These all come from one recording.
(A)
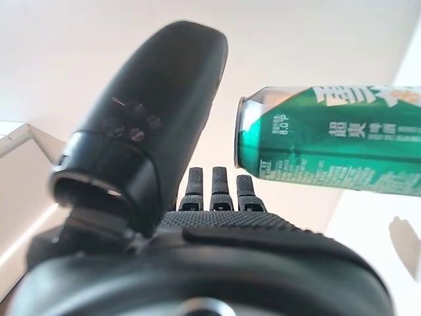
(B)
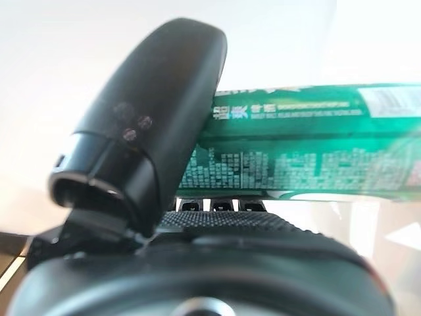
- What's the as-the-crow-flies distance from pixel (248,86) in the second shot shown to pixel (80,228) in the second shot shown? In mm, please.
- roughly 268 mm
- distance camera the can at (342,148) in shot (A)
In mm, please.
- roughly 102 mm
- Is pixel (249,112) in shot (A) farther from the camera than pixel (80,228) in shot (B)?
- yep
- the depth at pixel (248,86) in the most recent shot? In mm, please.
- roughly 272 mm
